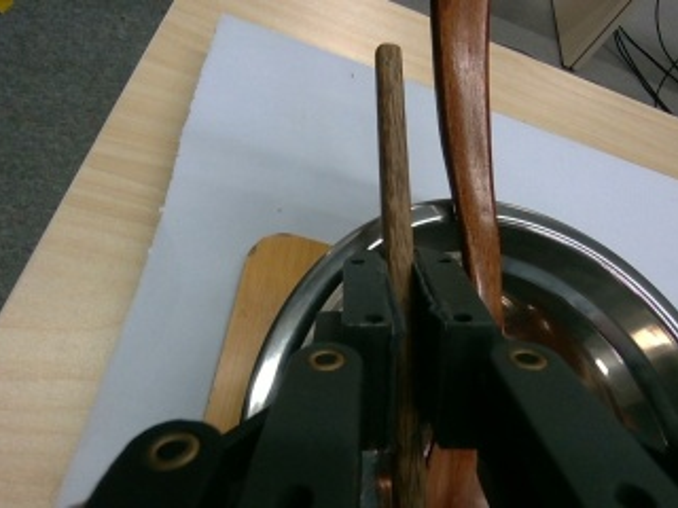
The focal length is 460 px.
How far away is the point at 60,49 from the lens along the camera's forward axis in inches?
38.19

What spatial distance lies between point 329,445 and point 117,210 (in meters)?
0.148

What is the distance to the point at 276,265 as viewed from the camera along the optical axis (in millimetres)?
153

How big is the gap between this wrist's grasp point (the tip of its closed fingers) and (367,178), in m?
0.082

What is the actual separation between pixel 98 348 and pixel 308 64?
143 mm

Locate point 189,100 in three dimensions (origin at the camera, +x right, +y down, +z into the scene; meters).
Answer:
(-0.066, -0.068, 0.205)

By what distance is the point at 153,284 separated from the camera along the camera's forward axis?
144 mm

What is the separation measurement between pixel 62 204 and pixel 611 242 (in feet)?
0.760

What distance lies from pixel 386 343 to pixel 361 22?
0.242 metres

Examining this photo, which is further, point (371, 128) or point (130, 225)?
point (371, 128)

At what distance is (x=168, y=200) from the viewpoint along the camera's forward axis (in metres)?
0.159

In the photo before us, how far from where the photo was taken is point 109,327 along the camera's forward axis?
0.153 meters

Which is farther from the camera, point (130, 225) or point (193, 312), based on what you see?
point (130, 225)

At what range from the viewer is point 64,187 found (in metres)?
0.838

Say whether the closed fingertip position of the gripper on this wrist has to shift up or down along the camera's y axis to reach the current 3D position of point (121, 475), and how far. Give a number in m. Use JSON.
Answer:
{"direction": "down", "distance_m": 0.018}

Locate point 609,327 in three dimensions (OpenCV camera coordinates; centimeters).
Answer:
(8.2, 2.2, 13.6)

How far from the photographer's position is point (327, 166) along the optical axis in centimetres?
18.3

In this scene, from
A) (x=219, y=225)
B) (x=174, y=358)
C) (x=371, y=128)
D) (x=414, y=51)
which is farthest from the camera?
(x=414, y=51)

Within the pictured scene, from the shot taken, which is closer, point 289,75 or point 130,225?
point 130,225

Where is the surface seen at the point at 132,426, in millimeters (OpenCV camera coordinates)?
(-56, 47, 126)

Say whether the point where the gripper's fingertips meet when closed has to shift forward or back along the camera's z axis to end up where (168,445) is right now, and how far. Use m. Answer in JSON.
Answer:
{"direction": "back", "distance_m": 0.054}

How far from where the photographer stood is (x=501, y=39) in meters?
1.516

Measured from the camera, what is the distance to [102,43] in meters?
1.010

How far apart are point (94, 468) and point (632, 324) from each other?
15.4 cm

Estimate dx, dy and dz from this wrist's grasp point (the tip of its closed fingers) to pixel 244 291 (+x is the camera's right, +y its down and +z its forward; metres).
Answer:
(-0.044, 0.004, 0.034)

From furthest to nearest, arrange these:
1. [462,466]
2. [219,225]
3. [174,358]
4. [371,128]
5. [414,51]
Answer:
[414,51] > [371,128] > [219,225] > [174,358] > [462,466]
